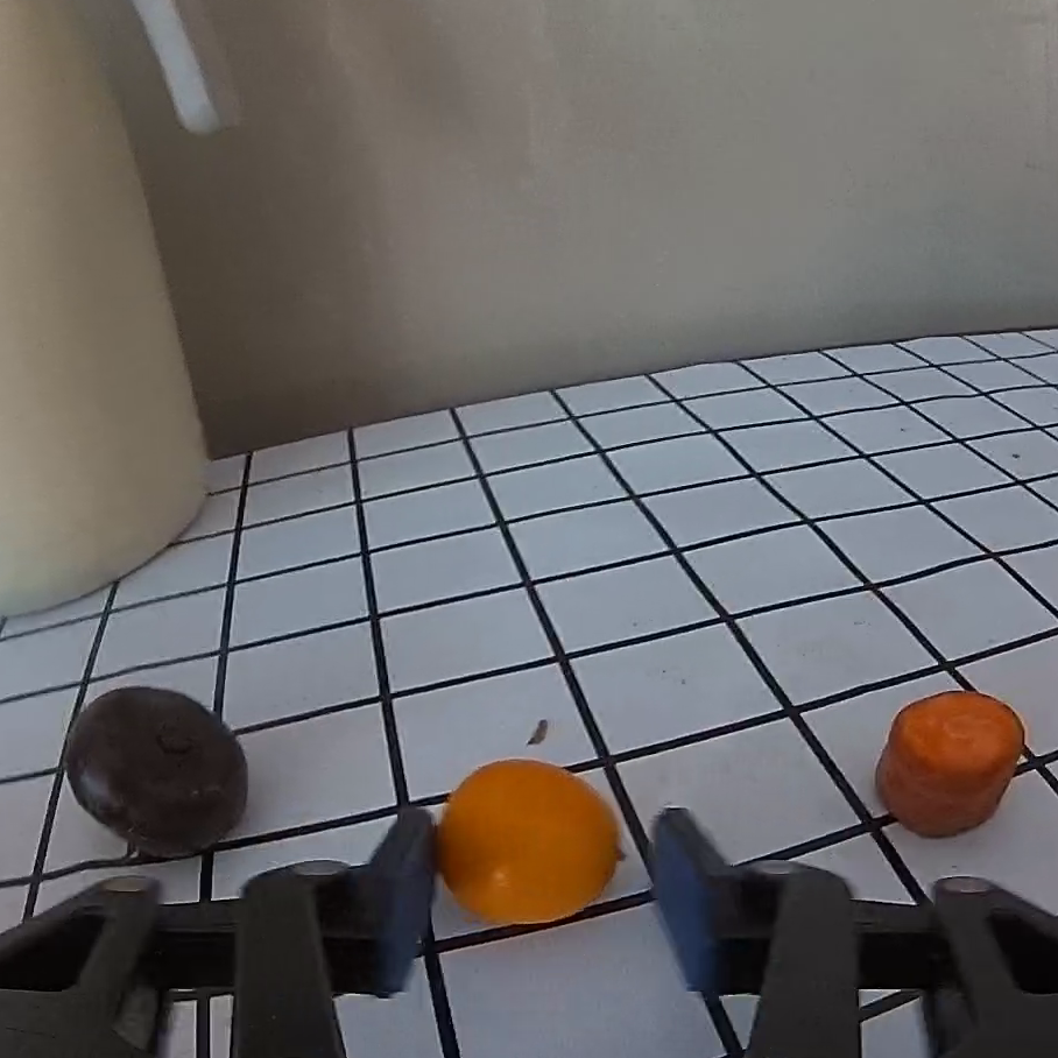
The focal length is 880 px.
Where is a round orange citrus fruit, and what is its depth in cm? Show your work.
Location: (530, 840)
Edges: (524, 757), (533, 925)
Size in the image = √((533 − 524)² + (925 − 757)²) = 168 px
Real size ≈ 3.0 cm
Distance = focal length × real size / size in the image = 880 × 3.0 / 168 = 15.7 cm
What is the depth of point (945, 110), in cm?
39.2
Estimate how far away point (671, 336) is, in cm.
43.3
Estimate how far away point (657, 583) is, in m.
0.259
